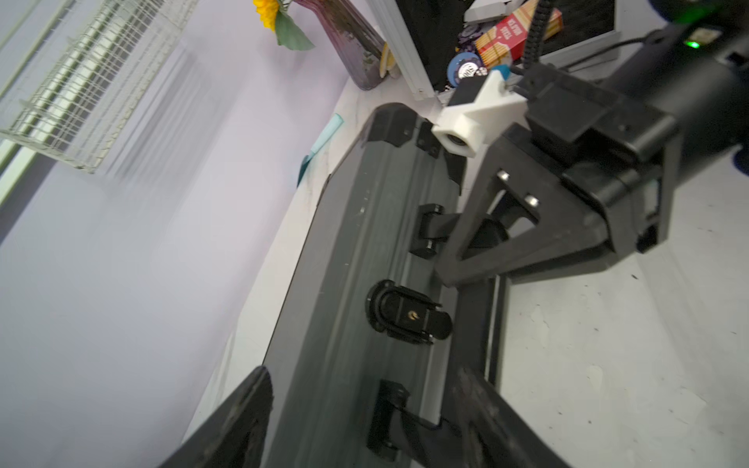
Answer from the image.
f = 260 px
how far ahead along the gripper direction is the round lock @ (405, 313)
I need it in centimetres. Just the number.
=> 6.8
how much left or right till im lined up with the round lock @ (405, 313)
I need it in centimetres. Just the number. Use signs: + is left.
=> -2.3
